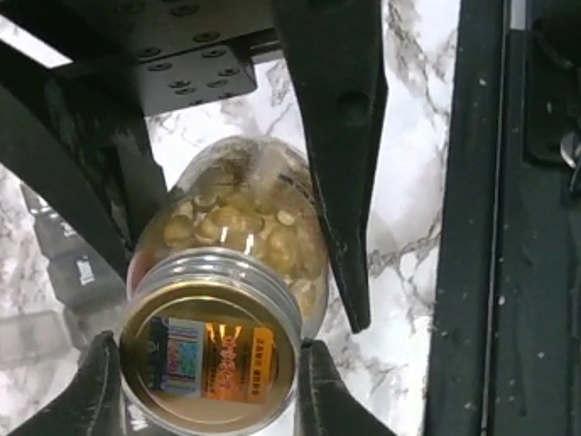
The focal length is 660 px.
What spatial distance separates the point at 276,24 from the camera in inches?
5.03

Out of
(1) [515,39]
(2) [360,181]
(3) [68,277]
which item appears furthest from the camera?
(1) [515,39]

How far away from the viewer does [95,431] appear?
0.088 metres

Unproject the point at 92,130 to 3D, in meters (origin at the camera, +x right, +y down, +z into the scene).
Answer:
(-0.051, -0.022, 0.170)

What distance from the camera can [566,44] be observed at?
449 millimetres

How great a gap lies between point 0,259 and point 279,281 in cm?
28.5

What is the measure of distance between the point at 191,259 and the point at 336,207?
0.043 metres

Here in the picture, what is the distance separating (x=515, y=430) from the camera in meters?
0.354

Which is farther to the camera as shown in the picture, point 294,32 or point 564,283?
point 564,283

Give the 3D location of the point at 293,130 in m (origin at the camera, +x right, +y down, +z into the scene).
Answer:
(0.001, -0.055, 0.433)

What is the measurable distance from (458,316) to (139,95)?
0.828 ft

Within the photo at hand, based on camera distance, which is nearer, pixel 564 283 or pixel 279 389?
pixel 279 389

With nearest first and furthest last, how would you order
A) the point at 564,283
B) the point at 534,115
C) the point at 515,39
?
the point at 564,283 → the point at 534,115 → the point at 515,39

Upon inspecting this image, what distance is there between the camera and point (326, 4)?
0.124m

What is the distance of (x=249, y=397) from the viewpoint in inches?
4.11

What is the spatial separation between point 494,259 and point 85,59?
0.296 m

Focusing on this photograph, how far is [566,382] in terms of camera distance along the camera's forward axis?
1.207ft

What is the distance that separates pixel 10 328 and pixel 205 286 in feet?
0.875

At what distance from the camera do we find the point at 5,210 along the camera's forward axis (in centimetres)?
39.4

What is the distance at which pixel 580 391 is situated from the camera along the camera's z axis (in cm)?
36.5

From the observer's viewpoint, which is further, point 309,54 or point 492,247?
point 492,247

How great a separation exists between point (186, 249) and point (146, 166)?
50mm

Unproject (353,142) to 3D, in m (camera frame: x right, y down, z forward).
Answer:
(0.015, -0.017, 0.158)
